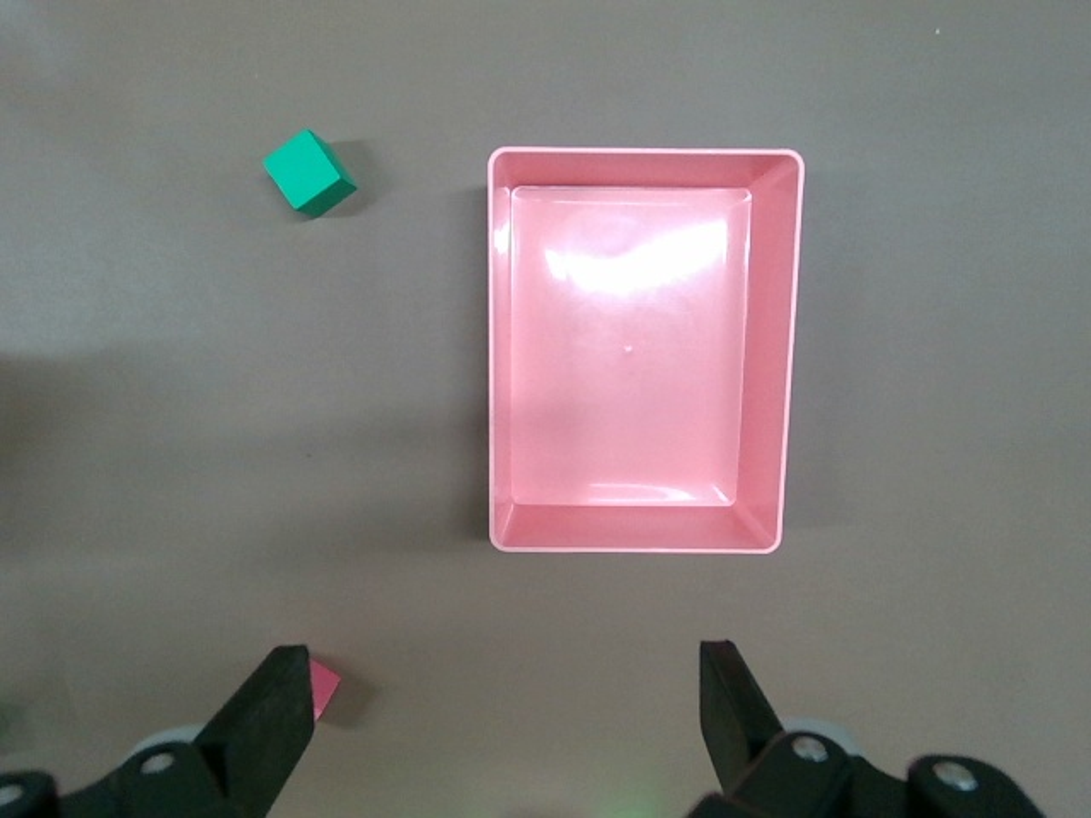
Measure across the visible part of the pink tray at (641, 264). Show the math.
True span ≈ 32.6 cm
Edges: (646, 150), (646, 551)
Span in the image = 551 − 150 = 401 px
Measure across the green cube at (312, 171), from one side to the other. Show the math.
True span ≈ 5.3 cm
Edges: (284, 192), (335, 156)
Span in the image = √((335 − 284)² + (192 − 156)²) = 62 px
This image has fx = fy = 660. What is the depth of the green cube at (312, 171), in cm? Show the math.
Distance = focal length × true span / span in the image = 660 × 5.3 / 62 = 56.4 cm
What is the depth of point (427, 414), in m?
0.633
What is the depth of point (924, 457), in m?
0.634
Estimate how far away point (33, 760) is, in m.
0.700
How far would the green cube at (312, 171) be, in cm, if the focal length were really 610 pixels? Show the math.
Distance = focal length × true span / span in the image = 610 × 5.3 / 62 = 52.1 cm
